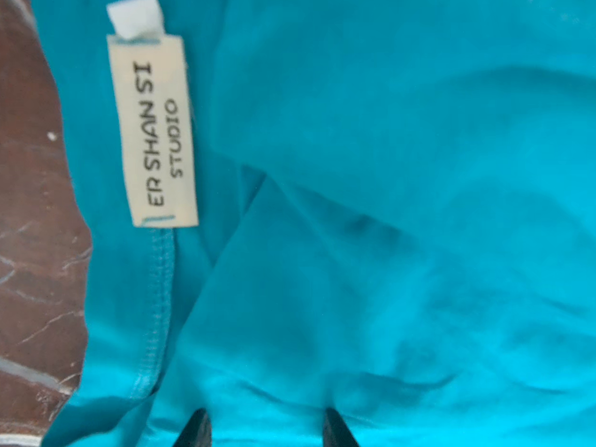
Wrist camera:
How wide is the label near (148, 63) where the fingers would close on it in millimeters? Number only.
16
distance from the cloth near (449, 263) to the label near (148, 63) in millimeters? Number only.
81
